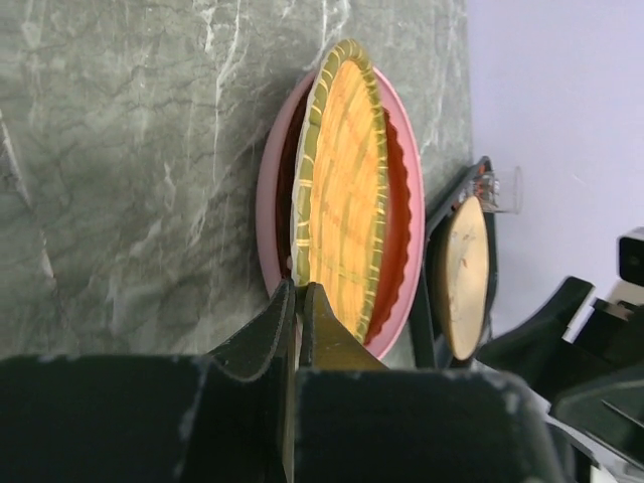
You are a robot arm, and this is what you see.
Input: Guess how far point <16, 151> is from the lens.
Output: Around 121 mm
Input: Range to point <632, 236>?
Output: Around 303 mm
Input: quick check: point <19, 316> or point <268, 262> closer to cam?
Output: Point <19, 316>
